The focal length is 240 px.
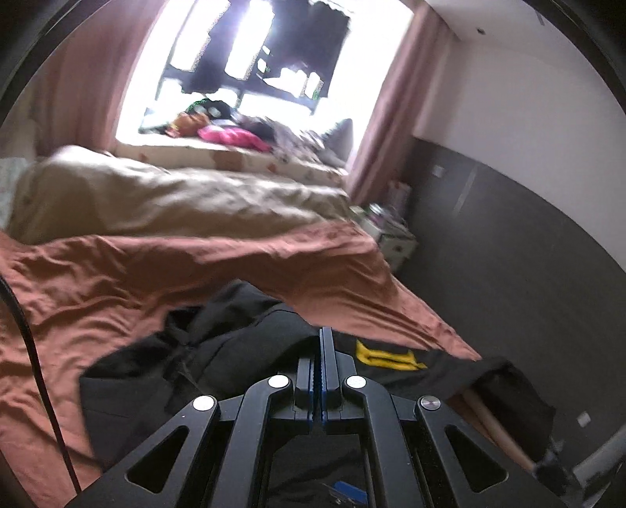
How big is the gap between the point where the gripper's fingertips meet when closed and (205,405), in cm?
7.7

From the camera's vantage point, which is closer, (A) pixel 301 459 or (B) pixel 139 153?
(A) pixel 301 459

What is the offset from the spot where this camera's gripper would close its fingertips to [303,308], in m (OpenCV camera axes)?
(-0.026, 0.063, 0.496)

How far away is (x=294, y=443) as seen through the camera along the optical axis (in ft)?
1.029

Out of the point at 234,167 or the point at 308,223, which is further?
the point at 234,167

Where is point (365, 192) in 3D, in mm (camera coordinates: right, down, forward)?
(353, -540, 1561)

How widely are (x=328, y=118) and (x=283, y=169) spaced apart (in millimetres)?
802

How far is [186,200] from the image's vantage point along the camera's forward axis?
0.696 meters

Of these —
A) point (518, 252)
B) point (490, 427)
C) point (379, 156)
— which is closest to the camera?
point (490, 427)

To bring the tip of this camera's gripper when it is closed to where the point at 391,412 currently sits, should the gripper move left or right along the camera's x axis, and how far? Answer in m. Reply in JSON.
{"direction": "right", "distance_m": 0.023}

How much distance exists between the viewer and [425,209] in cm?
163.8

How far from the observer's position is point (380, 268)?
81.6cm

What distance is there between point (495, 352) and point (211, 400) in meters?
1.726

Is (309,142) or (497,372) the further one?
(309,142)

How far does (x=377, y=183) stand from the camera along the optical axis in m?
1.578

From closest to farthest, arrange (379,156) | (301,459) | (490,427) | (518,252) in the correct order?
1. (301,459)
2. (490,427)
3. (518,252)
4. (379,156)

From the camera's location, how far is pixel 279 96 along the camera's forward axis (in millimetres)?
1496

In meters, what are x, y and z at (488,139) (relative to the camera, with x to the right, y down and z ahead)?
(1.198, -0.904, 1.145)

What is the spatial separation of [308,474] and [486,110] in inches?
82.18

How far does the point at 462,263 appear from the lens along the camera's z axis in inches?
55.73

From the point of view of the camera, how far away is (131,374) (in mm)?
298

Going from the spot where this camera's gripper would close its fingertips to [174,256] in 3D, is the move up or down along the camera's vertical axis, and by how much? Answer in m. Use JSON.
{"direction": "up", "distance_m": 0.070}

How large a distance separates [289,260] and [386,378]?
40.1 centimetres

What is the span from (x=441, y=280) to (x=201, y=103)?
85.22 inches

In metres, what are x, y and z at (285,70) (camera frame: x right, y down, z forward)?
(-0.207, -1.465, 1.304)

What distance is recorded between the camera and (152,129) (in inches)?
44.62

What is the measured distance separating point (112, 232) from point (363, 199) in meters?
1.462
